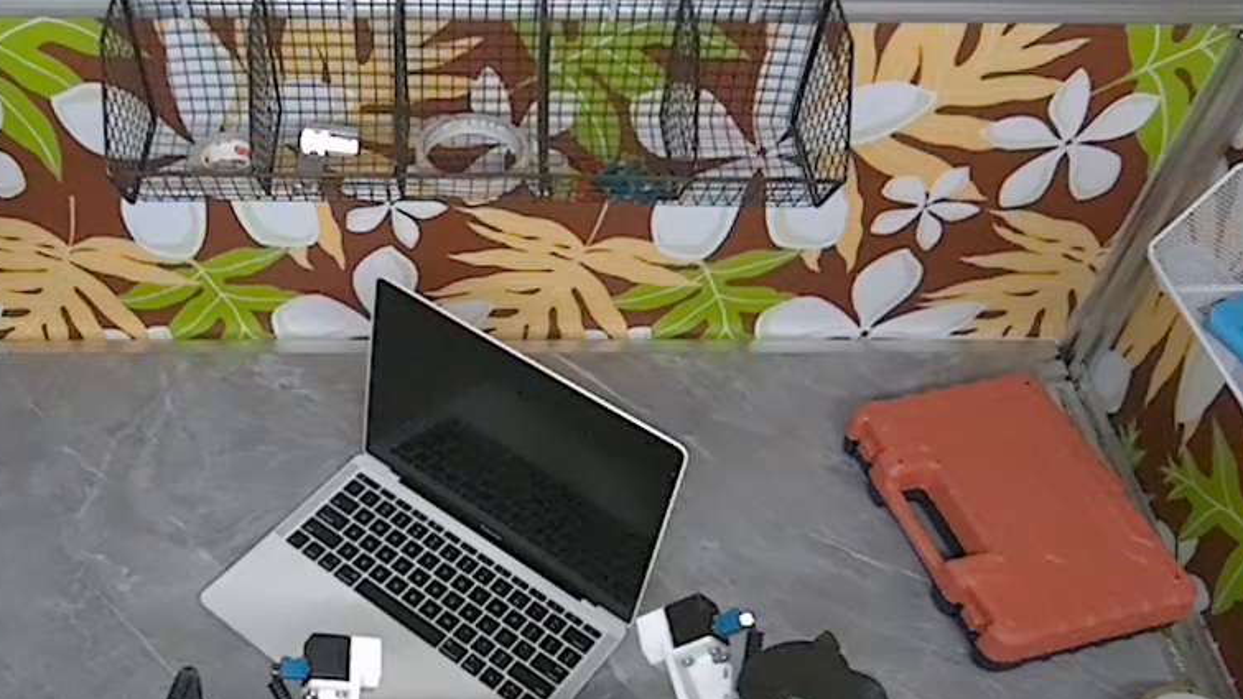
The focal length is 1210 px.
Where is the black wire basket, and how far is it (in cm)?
(302, 68), 98.6 cm
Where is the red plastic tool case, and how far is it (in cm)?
(1019, 540), 101.5 cm
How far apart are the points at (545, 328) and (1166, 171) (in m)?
0.582
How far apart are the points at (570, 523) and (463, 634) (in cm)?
15.6
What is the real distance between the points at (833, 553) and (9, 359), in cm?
83.2
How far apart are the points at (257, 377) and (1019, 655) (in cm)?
73.7
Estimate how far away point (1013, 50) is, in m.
1.001
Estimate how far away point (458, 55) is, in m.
0.972
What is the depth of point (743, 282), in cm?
120.3
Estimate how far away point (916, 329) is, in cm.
124.9
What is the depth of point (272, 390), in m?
1.201
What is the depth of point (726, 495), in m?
1.115
